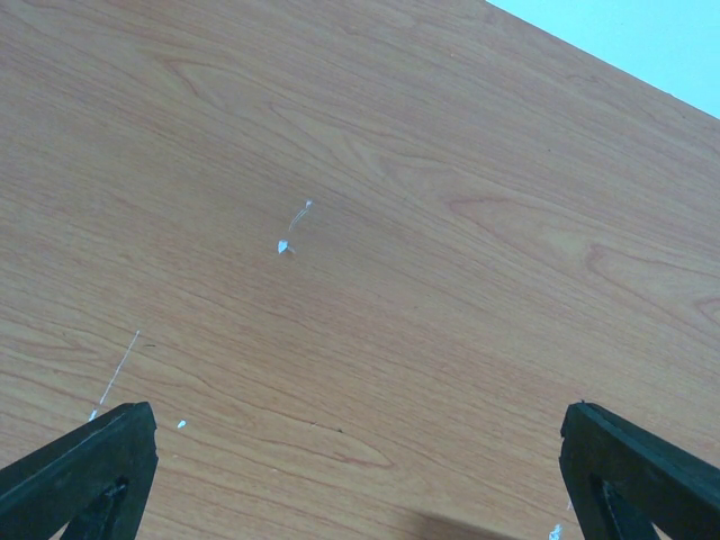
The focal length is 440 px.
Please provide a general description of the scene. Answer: The photo shows a flat surface with a light brown wood grain, marked by a few small white flecks and thin pale lines. Two dark gripper fingers enter from the lower corners, and a pale bluish area is visible in the upper right corner. No distinct item is resting between the fingers.
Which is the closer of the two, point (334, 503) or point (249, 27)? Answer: Point (334, 503)
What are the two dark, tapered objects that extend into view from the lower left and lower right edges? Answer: They appear to be the fingers of the gripper to which the camera is attached.
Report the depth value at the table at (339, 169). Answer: 29 centimetres
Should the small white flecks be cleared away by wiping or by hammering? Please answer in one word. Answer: Wiping
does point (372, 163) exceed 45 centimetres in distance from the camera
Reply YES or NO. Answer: NO
